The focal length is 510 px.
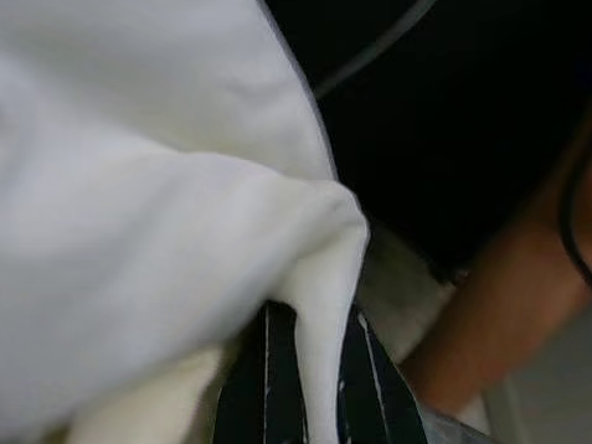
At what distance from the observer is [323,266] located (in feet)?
0.28

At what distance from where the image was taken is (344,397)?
0.249 feet

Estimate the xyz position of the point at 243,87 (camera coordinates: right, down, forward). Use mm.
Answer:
(-10, -26, 94)

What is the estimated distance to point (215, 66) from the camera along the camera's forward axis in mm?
90

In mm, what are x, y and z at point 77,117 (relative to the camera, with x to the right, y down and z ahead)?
(-34, -16, 76)

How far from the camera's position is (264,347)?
0.261 feet

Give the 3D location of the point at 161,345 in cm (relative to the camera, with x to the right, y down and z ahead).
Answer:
(-2.1, 1.9, 7.8)

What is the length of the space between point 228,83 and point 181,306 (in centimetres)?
4.2

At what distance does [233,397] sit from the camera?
76 millimetres

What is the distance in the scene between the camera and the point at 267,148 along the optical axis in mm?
99

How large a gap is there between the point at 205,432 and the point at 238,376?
0.01 metres

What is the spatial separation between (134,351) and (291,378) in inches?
0.96

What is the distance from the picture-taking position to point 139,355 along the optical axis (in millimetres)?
78

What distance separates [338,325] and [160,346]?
28 mm

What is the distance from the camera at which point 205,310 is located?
0.08m

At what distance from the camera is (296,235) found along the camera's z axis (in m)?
0.08
